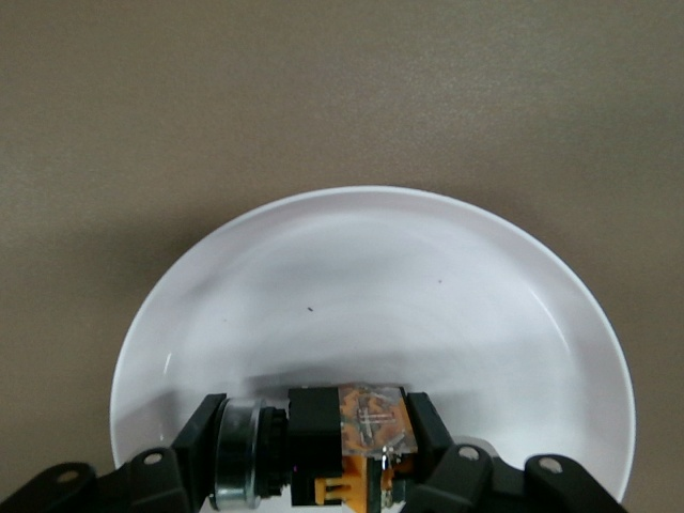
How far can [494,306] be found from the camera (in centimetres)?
14.8

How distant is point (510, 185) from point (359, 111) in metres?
0.06

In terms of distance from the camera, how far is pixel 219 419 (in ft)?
0.46

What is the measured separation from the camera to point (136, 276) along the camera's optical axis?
15.5 centimetres

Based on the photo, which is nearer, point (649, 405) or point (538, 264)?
point (538, 264)

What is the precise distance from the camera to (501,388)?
156 mm

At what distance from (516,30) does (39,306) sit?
0.20 meters

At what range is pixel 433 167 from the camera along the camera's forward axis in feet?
0.47

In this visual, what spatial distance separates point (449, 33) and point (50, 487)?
0.554 ft

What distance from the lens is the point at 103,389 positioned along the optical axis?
165 millimetres

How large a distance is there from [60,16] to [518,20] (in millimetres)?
152

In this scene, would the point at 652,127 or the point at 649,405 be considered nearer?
the point at 652,127

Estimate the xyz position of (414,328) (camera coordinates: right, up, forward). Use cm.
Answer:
(2.6, -2.6, 15.3)

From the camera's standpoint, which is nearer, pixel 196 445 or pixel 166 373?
pixel 196 445

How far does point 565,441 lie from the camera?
0.15 meters

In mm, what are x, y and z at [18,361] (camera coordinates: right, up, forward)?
(-130, -41, 164)

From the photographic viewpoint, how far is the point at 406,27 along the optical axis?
0.13m
